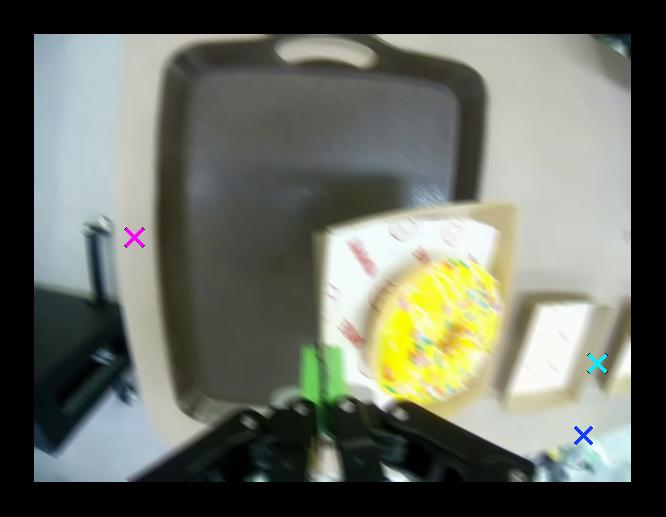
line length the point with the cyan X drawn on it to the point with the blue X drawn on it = 164 mm.
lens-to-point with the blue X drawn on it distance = 403 mm.
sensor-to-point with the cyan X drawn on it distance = 361 mm.
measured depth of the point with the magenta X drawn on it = 309 mm.
